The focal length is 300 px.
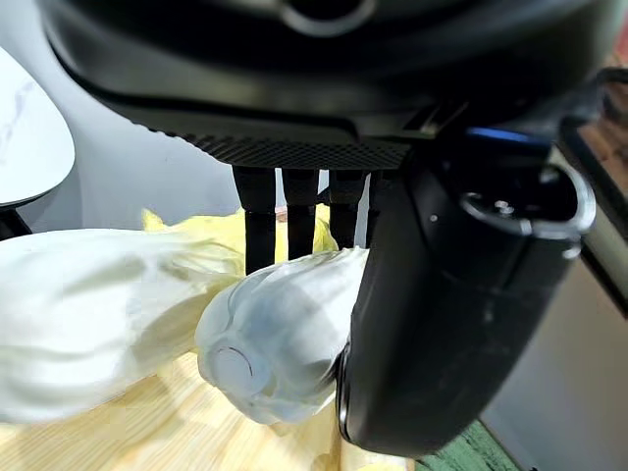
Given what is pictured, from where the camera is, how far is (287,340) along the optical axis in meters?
0.086

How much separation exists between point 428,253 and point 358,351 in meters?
0.035

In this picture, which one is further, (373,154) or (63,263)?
(63,263)

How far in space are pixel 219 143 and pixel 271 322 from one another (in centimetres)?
5.0

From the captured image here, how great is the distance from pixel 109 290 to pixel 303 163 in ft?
0.339

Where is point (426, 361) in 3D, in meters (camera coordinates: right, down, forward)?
(0.018, 0.021, 0.055)

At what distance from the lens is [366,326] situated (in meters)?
0.065

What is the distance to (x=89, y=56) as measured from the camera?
0.148 feet

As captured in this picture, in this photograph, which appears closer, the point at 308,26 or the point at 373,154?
the point at 308,26

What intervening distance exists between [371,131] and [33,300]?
0.140 metres

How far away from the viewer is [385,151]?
63 mm

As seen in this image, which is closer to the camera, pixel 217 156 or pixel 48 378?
pixel 217 156

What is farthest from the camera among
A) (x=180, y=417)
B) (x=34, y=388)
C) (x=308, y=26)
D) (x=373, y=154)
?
(x=180, y=417)

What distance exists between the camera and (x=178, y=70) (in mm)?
45

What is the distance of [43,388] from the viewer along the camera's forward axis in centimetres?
11.0

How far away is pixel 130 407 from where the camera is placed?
23.9cm

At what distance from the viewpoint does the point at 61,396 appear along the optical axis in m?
0.115

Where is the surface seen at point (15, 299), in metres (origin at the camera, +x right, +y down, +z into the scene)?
(-0.116, 0.019, 0.108)

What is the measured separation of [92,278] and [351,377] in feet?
0.371

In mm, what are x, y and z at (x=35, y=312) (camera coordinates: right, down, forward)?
(-111, 24, 111)

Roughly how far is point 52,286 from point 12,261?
0.70 inches

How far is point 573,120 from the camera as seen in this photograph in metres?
0.084

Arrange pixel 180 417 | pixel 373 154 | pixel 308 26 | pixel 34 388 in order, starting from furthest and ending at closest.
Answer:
pixel 180 417 → pixel 34 388 → pixel 373 154 → pixel 308 26
